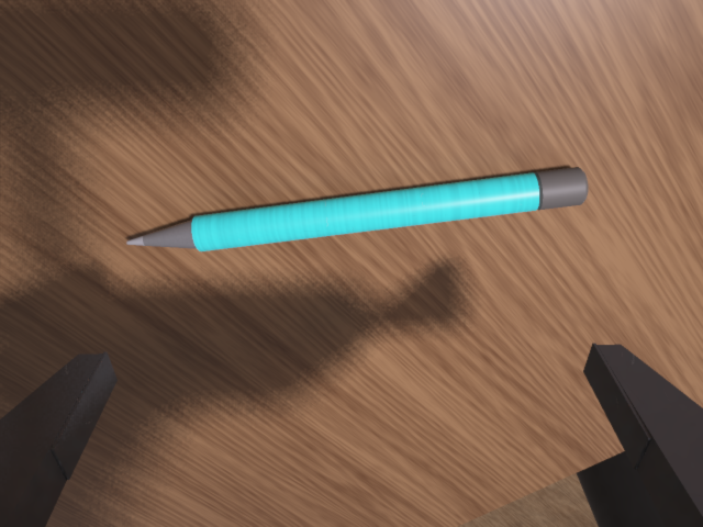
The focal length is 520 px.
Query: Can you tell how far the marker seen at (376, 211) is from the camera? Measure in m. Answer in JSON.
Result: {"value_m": 0.158}
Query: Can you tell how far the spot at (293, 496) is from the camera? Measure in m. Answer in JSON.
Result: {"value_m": 0.254}
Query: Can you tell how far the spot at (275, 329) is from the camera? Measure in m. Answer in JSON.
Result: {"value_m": 0.197}
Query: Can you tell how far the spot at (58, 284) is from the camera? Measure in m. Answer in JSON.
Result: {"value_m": 0.186}
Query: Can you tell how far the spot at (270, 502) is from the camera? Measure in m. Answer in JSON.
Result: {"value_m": 0.256}
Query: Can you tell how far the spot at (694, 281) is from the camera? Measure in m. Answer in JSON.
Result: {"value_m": 0.185}
